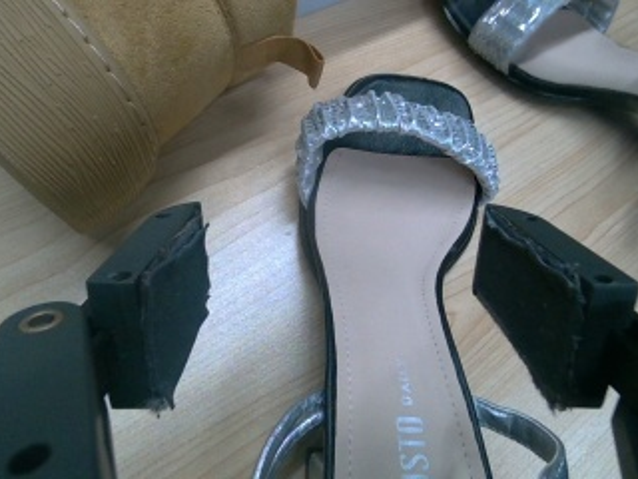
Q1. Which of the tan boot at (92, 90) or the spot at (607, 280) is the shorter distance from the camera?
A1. the spot at (607, 280)

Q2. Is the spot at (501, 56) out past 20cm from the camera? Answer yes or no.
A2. yes

